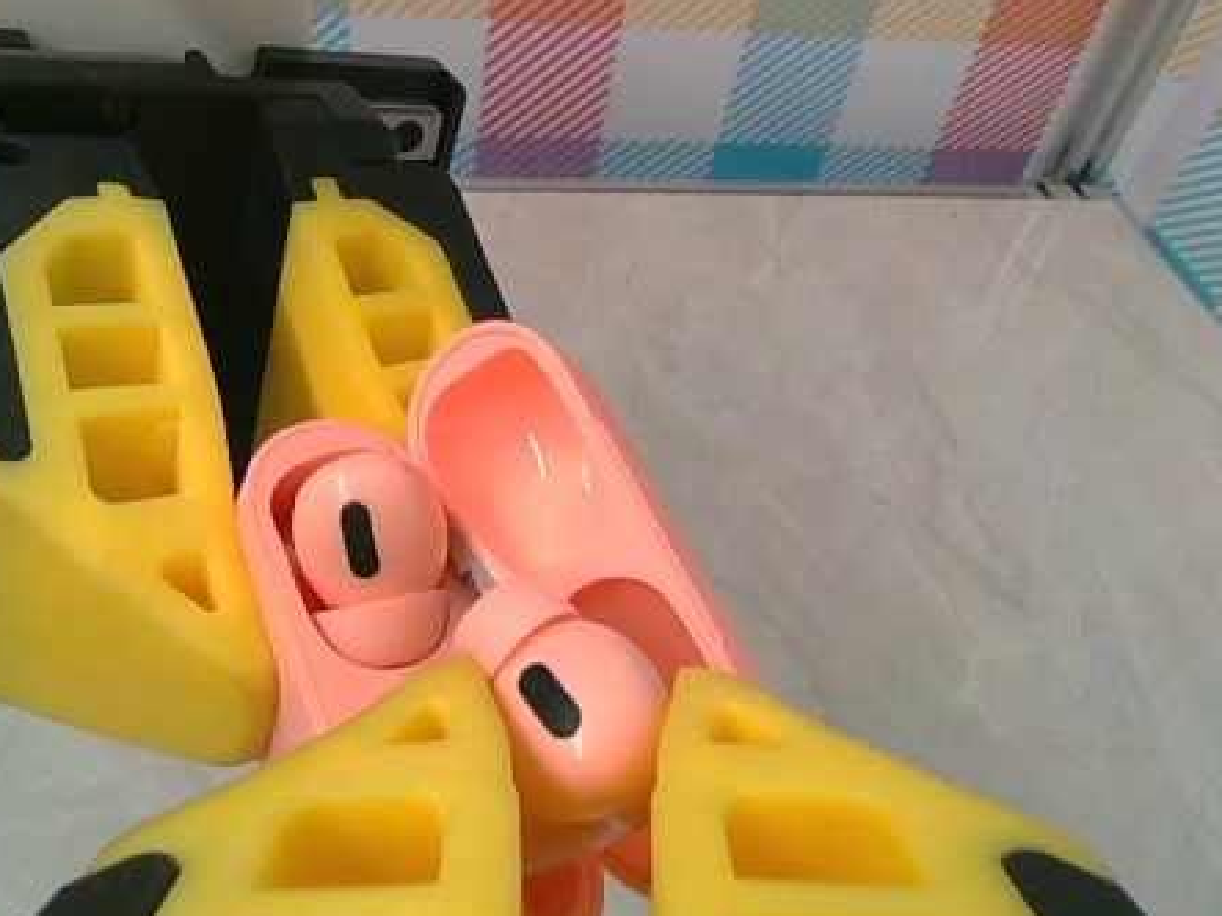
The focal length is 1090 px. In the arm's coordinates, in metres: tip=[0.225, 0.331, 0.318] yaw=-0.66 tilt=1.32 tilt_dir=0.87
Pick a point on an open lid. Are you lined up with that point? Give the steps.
Open lid: pixel (542, 467)
Where the gripper would land if it went straight down: (586, 740)
Error right in the picture ≈ -0.005 m
Error up in the picture ≈ 0.029 m
Picture right, in the arm's axes = (cos(yaw), sin(yaw)) = (cos(-0.66), sin(-0.66)) = (0.790, -0.613)
Picture up, in the arm's axes = (-sin(yaw), cos(yaw)) = (0.613, 0.790)
Move = error right × picture right + error up × picture up = -0.005 × (0.790, -0.613) + 0.029 × (0.613, 0.790) = (0.014, 0.026) m
New position = tip + move = (0.225, 0.331) + (0.014, 0.026) = (0.239, 0.357) m
Distance to move = √(0.014² + 0.026²) = 0.030 m
Lined up (within 0.02 m)? 0.030 ≥ 0.02, so no
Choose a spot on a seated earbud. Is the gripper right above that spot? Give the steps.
Seated earbud: pixel (362, 544)
Where the gripper would land if it went straight down: (586, 740)
Error right in the picture ≈ -0.021 m
Error up in the picture ≈ 0.016 m
Picture right, in the arm's axes = (cos(yaw), sin(yaw)) = (cos(-0.66), sin(-0.66)) = (0.790, -0.613)
Picture up, in the arm's axes = (-sin(yaw), cos(yaw)) = (0.613, 0.790)
Move = error right × picture right + error up × picture up = -0.021 × (0.790, -0.613) + 0.016 × (0.613, 0.790) = (-0.007, 0.026) m
New position = tip + move = (0.225, 0.331) + (-0.007, 0.026) = (0.218, 0.357) m
Distance to move = √((-0.007)² + 0.026²) = 0.027 m
Lined up (within 0.02 m)? 0.027 ≥ 0.02, so no
